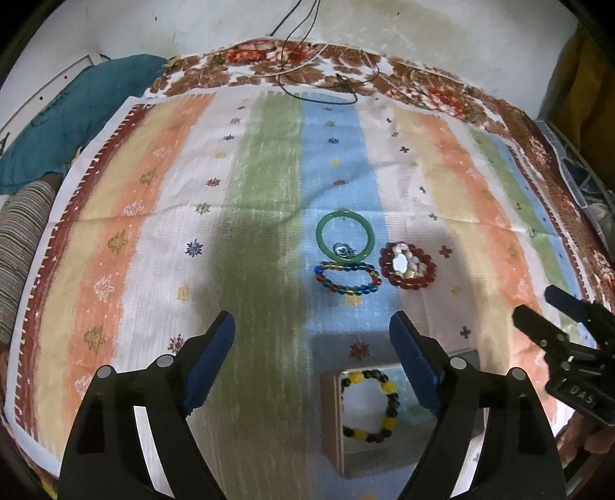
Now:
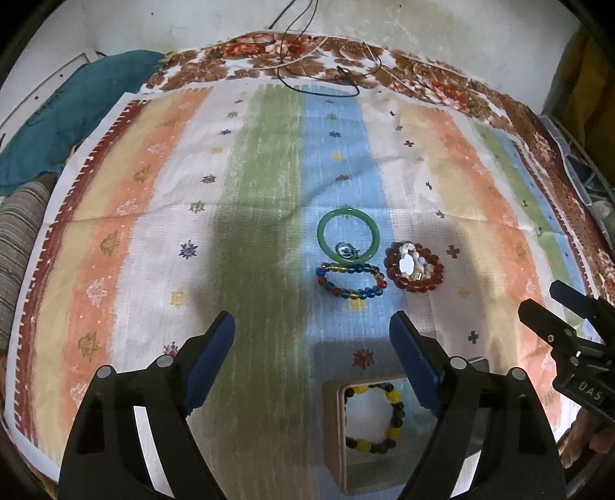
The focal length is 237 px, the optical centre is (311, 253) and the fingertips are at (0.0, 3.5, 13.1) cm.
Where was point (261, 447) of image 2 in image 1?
[261, 436]
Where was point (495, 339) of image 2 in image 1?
[487, 336]
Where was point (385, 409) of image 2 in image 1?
[381, 400]
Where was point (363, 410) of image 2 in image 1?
[359, 400]
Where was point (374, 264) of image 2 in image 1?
[369, 263]
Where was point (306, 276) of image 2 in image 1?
[305, 274]
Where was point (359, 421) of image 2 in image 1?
[356, 411]
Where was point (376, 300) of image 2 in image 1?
[371, 296]
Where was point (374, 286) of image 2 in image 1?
[369, 283]
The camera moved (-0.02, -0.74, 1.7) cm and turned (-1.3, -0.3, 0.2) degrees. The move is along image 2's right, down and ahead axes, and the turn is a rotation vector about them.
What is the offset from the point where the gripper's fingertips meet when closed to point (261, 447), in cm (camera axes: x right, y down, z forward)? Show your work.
Match in image 1: (261, 436)
Lens distortion: too large to triangulate
Depth ≈ 15.3 cm
Right of the camera ≈ -4.4 cm
Down from the camera ≈ 17.1 cm
From the fingertips = (right, down, depth) - fingertips = (-4.4, 17.1, 15.3) - (0.0, 3.5, 13.1) = (-4.4, 13.6, 2.2) cm
Would closing now pinch that exact spot? no
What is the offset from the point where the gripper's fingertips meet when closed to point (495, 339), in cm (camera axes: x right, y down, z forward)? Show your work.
Match in image 1: (487, 336)
Lens distortion: too large to triangulate
Depth ≈ 22.1 cm
Right of the camera ≈ 23.6 cm
Down from the camera ≈ 11.1 cm
From the fingertips = (right, down, depth) - fingertips = (23.6, 11.1, 22.1) - (0.0, 3.5, 13.1) = (23.6, 7.6, 9.0) cm
Would closing now pinch that exact spot? no
